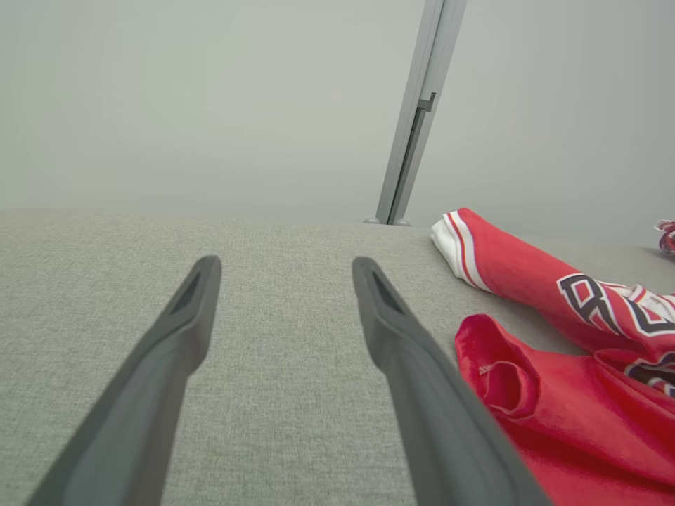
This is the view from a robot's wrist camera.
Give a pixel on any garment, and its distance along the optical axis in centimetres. <585, 393>, 22.4 cm
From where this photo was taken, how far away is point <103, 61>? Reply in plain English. Depth: 53.3 cm.
